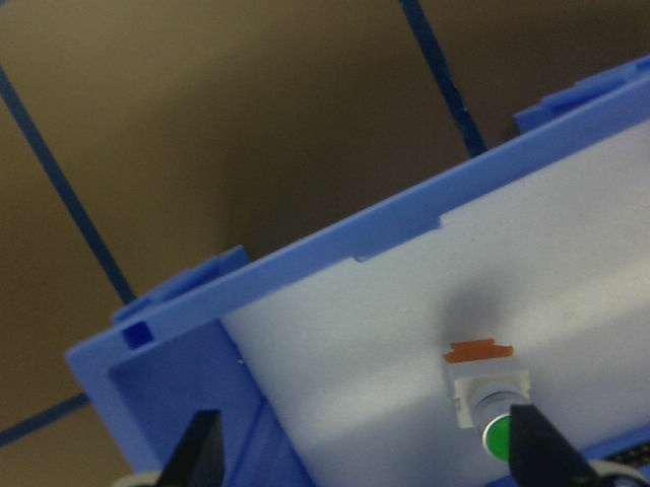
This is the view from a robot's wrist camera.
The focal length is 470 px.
the button at 490,394 depth (inches)	10
the spot at 532,96 depth value (inches)	11
camera range to the spot at 232,122 (inches)	11
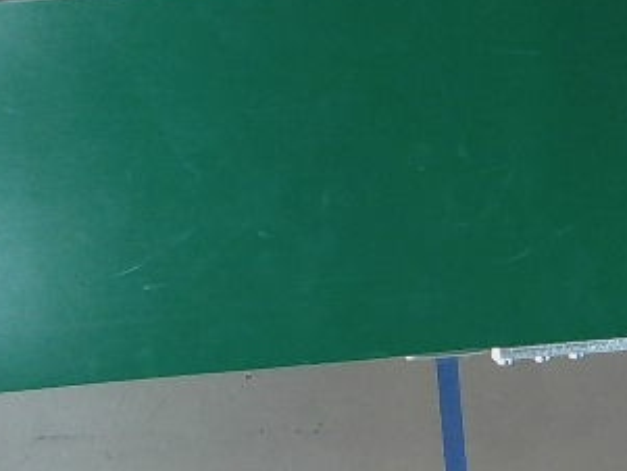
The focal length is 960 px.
the spot at 367,88 depth (inches)	14
the spot at 76,57 depth value (inches)	14
camera range to the spot at 5,438 (inches)	18
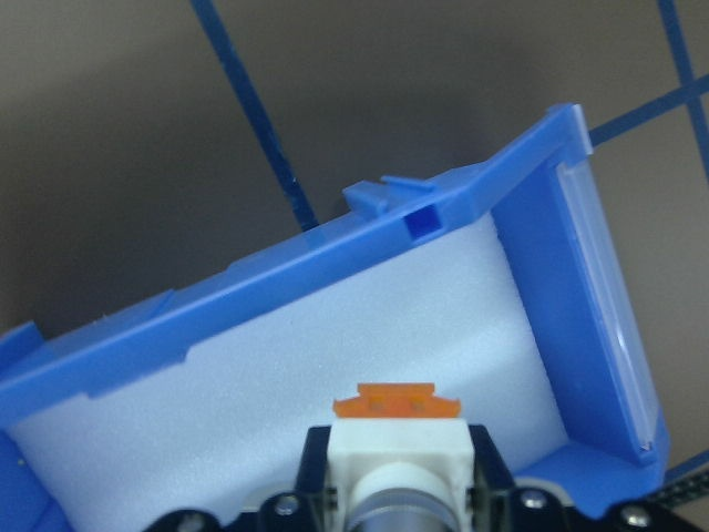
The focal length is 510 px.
the spot at 208,34 depth (inches)	10
the spot at 641,203 depth value (inches)	13
camera range to the spot at 511,295 (inches)	12
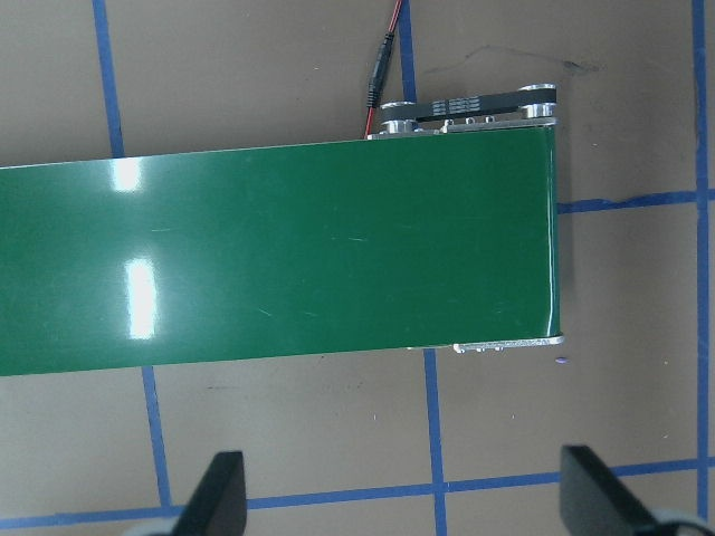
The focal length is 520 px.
the belt at 280,257 depth (inches)	14
the spot at 2,61 depth value (inches)	16
camera range to the spot at 611,140 (inches)	17
